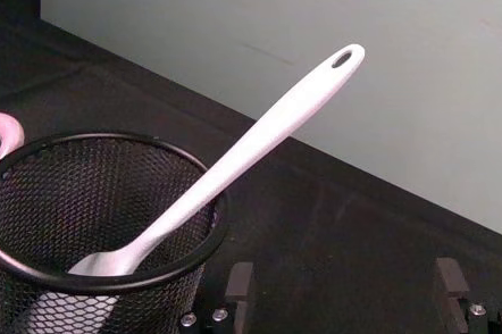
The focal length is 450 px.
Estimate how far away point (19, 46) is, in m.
0.430
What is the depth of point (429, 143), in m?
0.735
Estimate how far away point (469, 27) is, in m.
0.650
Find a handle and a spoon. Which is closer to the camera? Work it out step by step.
Handle: pixel (306, 98), depth ≈ 19.1 cm
Spoon: pixel (56, 310), depth ≈ 14.5 cm
Depths: 14.5 < 19.1
Closer: spoon
